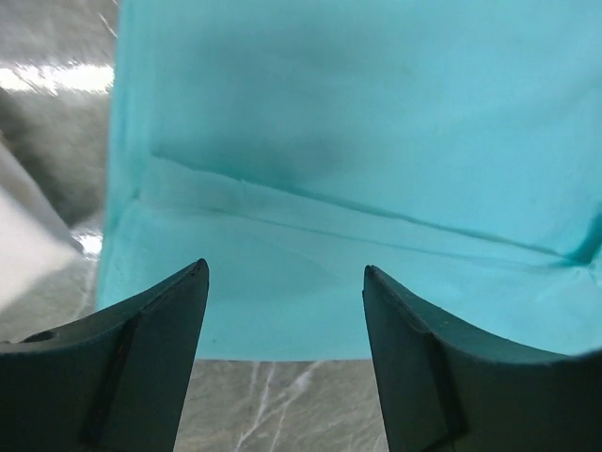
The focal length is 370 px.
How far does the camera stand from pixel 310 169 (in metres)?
0.221

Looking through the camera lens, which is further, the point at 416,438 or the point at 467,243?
the point at 467,243

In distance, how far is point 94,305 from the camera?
20.9 cm

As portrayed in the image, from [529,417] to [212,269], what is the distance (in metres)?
0.194

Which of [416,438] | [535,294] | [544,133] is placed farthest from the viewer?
[535,294]

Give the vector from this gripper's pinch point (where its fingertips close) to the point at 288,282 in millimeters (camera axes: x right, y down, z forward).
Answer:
(-2, 18, 94)

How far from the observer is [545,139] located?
27.1 centimetres

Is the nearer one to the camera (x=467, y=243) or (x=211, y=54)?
(x=211, y=54)

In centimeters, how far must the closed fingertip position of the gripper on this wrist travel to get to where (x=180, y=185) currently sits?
8.9

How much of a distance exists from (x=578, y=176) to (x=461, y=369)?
31.5cm

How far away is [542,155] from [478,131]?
0.222 feet

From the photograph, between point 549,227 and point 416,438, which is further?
point 549,227

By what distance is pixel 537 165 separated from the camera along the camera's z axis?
0.277 m

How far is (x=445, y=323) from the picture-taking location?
8.8cm

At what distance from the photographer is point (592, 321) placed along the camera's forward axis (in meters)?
0.376

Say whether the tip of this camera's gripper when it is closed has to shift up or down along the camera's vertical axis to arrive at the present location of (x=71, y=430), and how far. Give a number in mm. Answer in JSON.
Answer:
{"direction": "down", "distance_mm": 19}

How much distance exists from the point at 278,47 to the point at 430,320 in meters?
0.161

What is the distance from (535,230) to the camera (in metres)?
0.302

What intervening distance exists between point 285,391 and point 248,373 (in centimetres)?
3.6

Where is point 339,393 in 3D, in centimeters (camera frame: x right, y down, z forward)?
(3.2, 13.3, 29.7)

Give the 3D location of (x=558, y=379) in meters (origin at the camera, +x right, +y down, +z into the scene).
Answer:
(0.030, 0.018, 0.043)

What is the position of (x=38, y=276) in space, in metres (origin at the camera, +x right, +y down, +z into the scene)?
(-0.111, 0.020, 0.155)

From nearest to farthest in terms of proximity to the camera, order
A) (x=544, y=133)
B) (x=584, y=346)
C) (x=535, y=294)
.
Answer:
(x=544, y=133) < (x=535, y=294) < (x=584, y=346)

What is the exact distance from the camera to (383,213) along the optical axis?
9.79 inches

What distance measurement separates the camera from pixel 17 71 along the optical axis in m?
0.161

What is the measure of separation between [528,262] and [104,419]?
1.101 ft

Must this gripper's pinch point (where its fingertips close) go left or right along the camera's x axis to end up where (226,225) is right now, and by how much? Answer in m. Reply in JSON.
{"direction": "left", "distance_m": 0.037}
